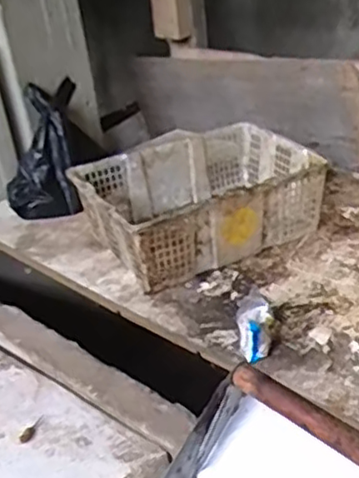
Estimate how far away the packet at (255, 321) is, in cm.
108.9
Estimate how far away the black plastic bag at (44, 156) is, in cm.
154.4
